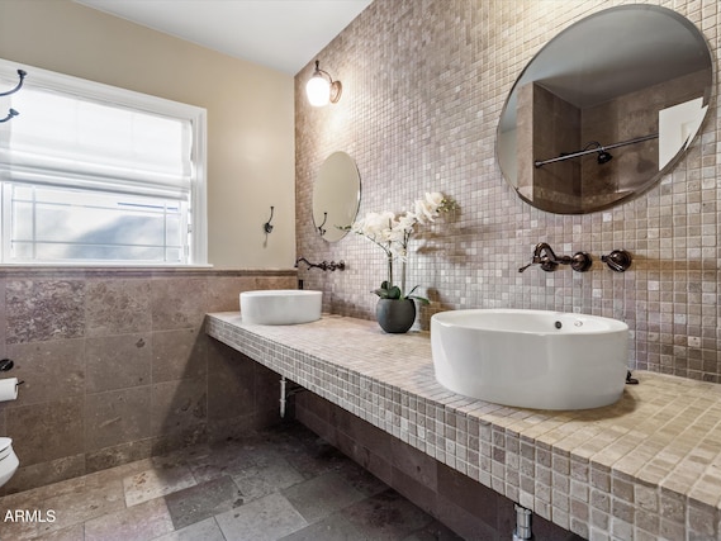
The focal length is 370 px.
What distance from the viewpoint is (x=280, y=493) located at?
1.84 m

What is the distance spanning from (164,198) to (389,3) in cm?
173

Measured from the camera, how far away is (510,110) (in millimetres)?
1375

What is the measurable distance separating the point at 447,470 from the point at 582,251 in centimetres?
104

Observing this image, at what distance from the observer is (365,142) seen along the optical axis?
2.13 metres

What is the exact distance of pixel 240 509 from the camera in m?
1.72

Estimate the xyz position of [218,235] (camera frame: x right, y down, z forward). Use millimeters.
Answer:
(-939, -236, 2506)

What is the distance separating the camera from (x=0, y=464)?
1.47 m

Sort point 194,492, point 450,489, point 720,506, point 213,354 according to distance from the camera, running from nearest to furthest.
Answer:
point 720,506
point 450,489
point 194,492
point 213,354

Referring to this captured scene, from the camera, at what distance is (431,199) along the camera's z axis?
154cm

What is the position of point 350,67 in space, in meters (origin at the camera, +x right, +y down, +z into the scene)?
(-0.06, -1.22, 2.25)

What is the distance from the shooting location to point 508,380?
0.76 meters

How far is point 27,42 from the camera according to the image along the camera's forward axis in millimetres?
1957

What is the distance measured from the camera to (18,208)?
6.49 ft

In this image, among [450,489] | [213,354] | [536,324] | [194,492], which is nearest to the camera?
[536,324]

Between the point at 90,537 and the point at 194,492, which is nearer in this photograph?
the point at 90,537

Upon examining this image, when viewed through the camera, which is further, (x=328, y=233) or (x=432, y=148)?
(x=328, y=233)

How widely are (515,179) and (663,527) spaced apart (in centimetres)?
111

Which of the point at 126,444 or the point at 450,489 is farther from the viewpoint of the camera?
the point at 126,444

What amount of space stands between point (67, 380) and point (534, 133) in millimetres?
2516

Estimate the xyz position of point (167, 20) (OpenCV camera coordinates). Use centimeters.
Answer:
(-113, -147, 222)

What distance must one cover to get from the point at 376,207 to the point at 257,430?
5.67ft

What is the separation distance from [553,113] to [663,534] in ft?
4.05
